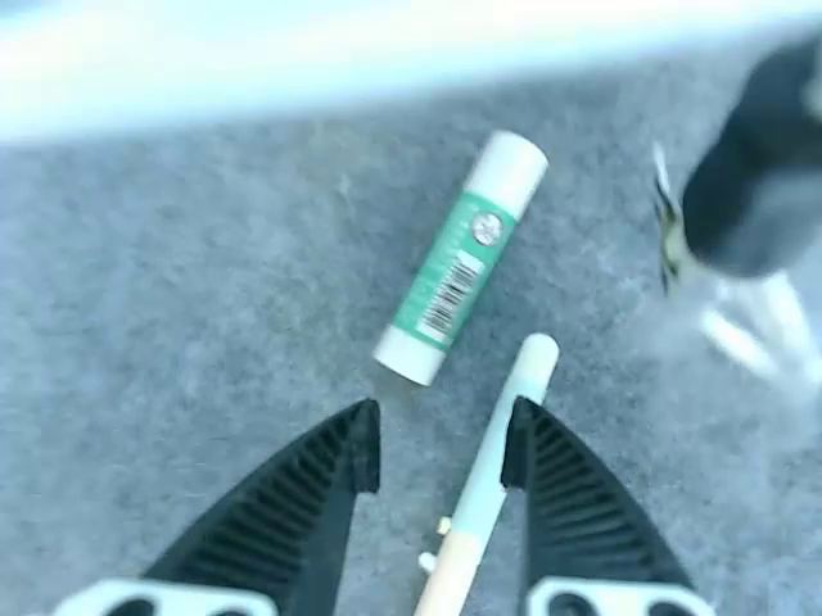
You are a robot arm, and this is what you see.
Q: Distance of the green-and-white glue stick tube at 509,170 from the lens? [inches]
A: 7.1 inches
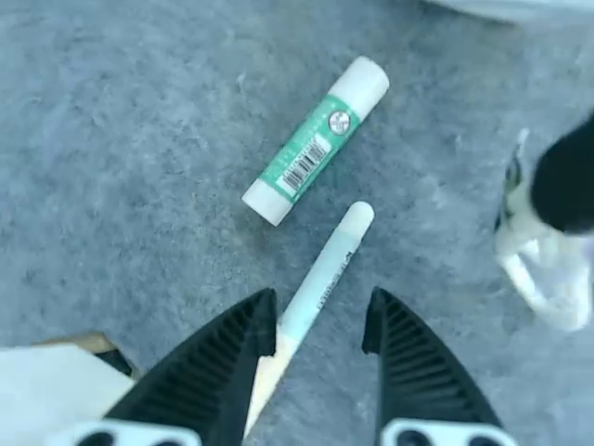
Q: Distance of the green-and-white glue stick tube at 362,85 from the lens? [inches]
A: 7.3 inches
